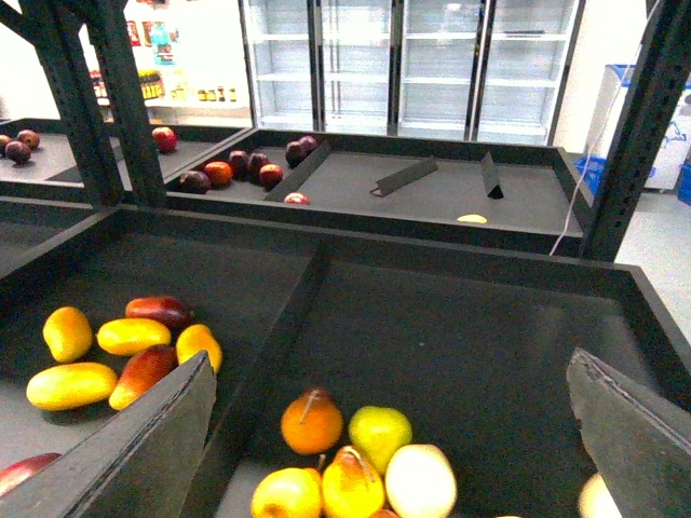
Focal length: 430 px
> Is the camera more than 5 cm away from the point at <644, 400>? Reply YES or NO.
YES
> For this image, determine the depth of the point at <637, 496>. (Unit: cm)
The camera is 7.9 cm from the point at <637, 496>.
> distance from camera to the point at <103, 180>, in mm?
Around 1083 mm.
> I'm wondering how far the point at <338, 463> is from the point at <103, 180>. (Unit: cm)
Looks like 96.4 cm.
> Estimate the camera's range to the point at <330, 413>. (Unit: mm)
Approximately 543 mm.
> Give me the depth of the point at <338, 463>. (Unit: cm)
Close to 47.2 cm.
